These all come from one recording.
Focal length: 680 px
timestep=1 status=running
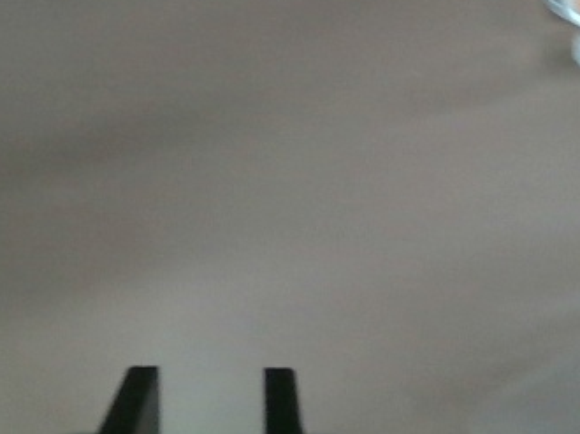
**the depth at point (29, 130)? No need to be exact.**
46 cm

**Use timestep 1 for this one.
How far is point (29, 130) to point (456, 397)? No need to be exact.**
53 cm

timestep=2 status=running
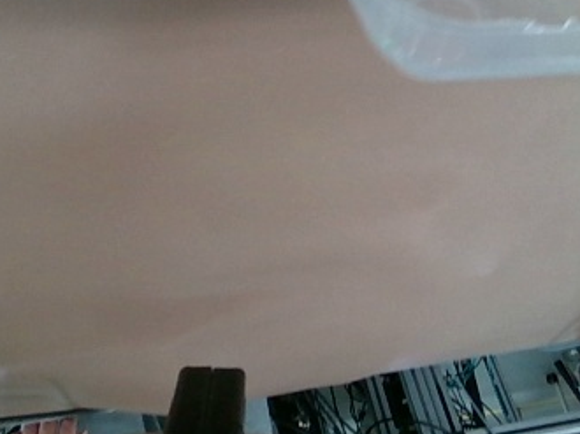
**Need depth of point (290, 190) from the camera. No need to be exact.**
47 cm

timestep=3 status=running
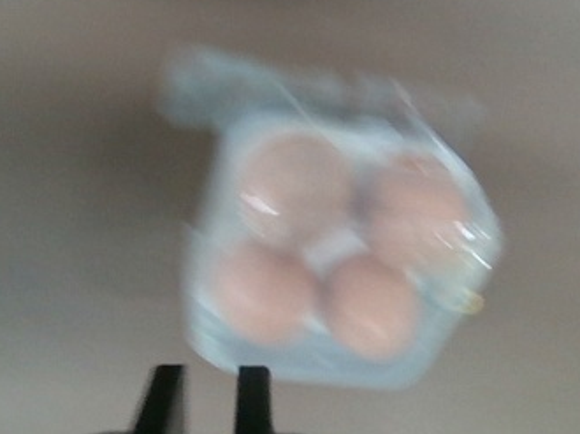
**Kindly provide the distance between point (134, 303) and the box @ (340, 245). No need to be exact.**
10 cm

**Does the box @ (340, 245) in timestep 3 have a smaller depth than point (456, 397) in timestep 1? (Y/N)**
Y

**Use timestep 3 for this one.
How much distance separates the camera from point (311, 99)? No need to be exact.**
28 cm

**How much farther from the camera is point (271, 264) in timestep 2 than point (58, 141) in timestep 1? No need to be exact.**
7 cm

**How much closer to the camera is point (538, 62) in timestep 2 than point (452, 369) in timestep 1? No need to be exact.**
53 cm

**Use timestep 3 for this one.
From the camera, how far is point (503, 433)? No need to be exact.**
44 cm

